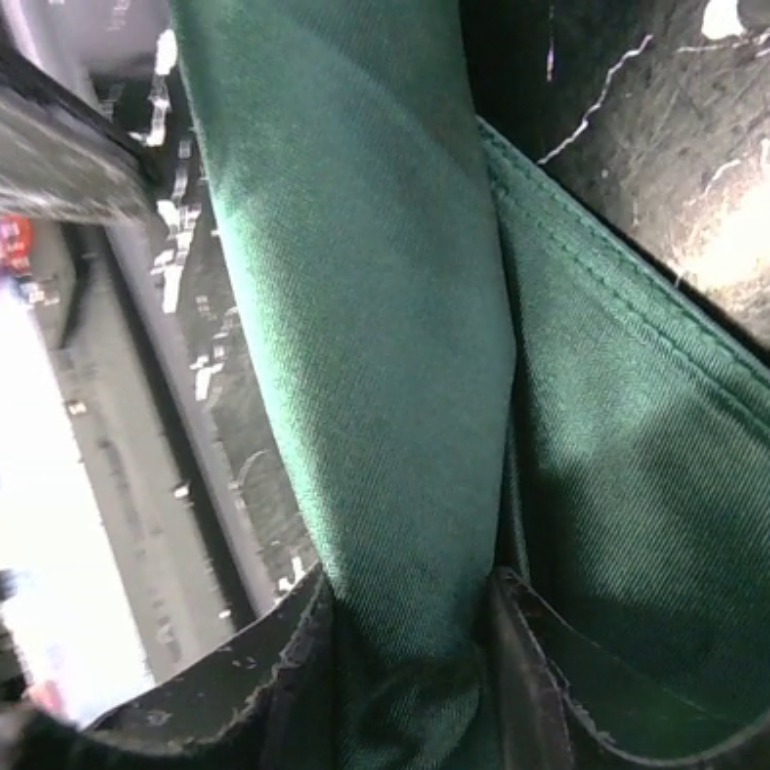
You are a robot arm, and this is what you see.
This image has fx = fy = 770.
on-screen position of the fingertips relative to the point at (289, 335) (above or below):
below
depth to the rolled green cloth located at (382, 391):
5 in
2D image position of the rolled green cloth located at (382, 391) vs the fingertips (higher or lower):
higher
